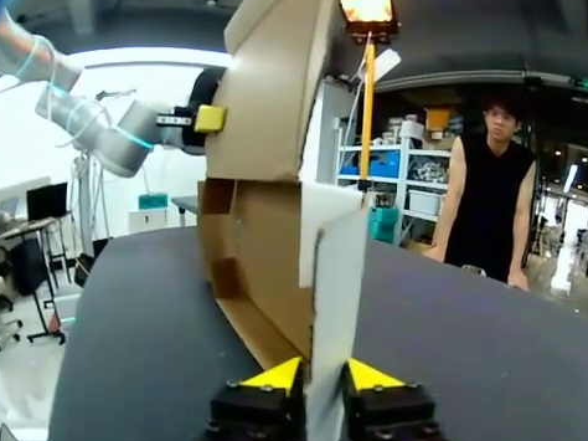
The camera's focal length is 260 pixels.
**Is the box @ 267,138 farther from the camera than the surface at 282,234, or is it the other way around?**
the surface at 282,234

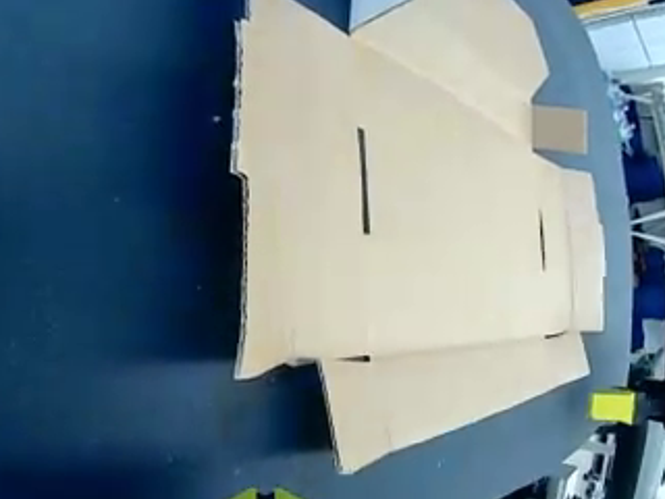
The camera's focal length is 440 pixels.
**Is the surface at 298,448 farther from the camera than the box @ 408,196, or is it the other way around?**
the box @ 408,196

